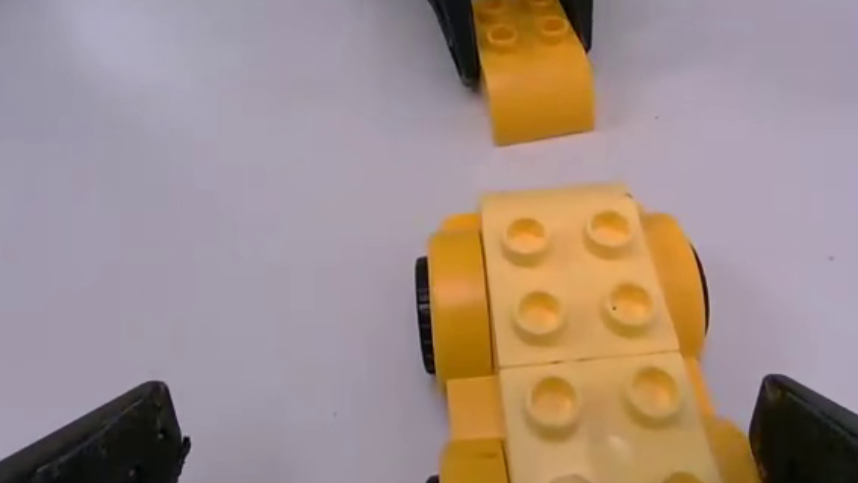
Q: Tell me whether the yellow block at pixel <536, 67> is left or right of the end effector.
A: Right.
Q: Determine how far the end effector tips are from the dark wheel at pixel <424, 324>. [mm]
A: 29 mm.
